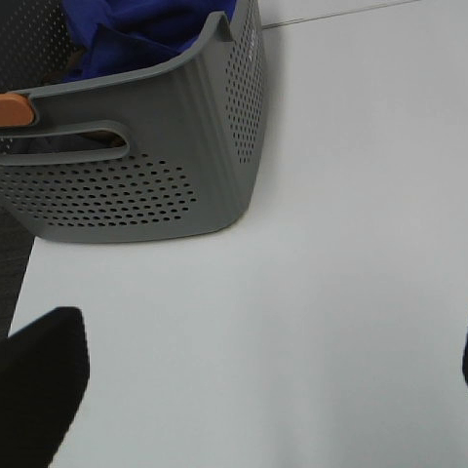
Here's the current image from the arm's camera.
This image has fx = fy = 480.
do i go right to grab the grey perforated basket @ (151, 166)? no
how far from the orange strip are the gripper tips right now 11.4 inches
Advance the TCP 21 inches along its approach direction: would it remain short of the grey perforated basket? no
